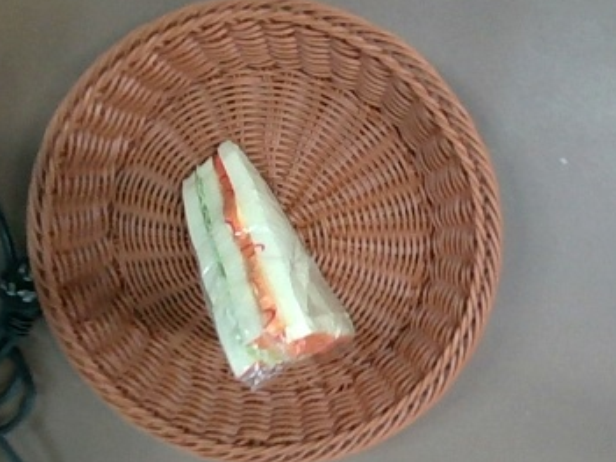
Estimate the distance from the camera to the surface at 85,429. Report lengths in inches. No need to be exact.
Depth: 20 inches.

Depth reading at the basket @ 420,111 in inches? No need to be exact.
Estimated at 16 inches.

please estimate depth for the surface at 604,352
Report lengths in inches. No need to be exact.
Estimated at 18 inches.

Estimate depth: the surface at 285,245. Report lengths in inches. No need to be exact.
Maybe 15 inches.

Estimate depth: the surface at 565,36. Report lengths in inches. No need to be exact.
17 inches, roughly.

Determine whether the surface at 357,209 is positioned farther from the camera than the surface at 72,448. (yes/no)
No.

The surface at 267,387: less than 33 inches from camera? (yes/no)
Yes.

